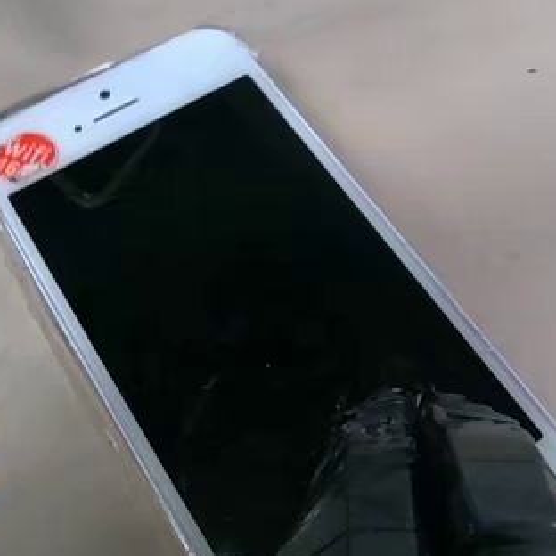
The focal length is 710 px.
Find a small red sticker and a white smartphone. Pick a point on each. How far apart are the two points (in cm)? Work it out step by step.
Small red sticker: at (31, 152), depth ≈ 12.7 cm
White smartphone: at (97, 180), depth ≈ 12.6 cm
Offset in the image plane ≈ 1.4 cm
Depth offset = 12.7 - 12.6 = 0.1 cm
Straight-line distance = √(offset in the image plane² + depth offset²) = √(1.4² + 0.1²) = 1.4 cm
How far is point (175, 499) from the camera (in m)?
0.10
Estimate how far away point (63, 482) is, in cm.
10.7
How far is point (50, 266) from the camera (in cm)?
11.9
